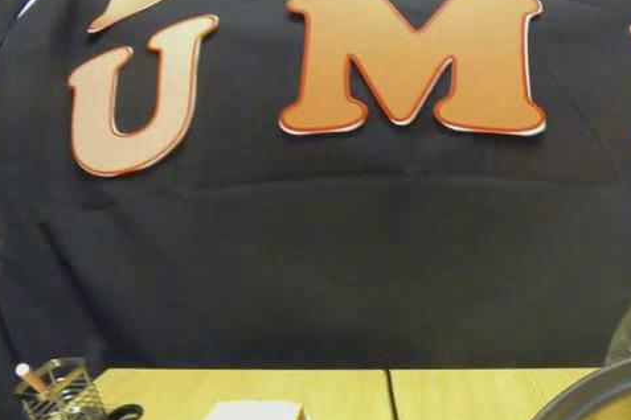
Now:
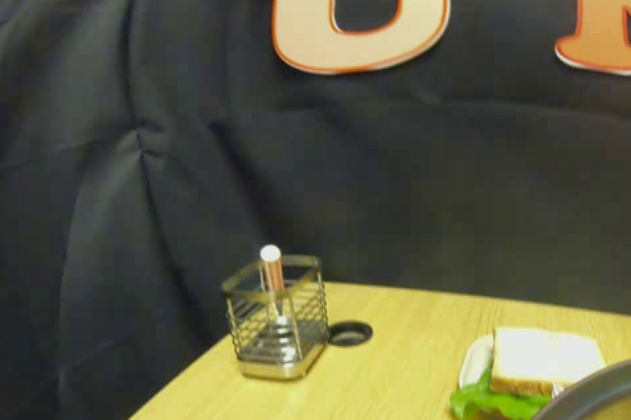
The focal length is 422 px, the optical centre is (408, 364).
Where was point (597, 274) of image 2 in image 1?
[353, 331]
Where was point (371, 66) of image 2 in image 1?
[138, 166]
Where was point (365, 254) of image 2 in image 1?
[162, 335]
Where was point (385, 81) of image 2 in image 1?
[151, 178]
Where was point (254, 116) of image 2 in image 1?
[66, 219]
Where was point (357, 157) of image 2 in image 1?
[140, 251]
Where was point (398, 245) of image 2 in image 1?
[184, 325]
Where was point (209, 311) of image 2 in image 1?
hidden
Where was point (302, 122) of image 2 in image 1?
[98, 222]
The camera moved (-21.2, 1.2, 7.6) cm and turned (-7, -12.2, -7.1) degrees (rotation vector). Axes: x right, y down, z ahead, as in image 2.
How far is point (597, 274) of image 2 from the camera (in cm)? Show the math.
Match in image 1: (353, 331)
Lens distortion: too large to triangulate
Estimated depth: about 56.4 cm
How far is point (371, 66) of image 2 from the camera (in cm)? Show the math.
Match in image 1: (138, 166)
Lens distortion: too large to triangulate
Estimated depth: about 45.4 cm
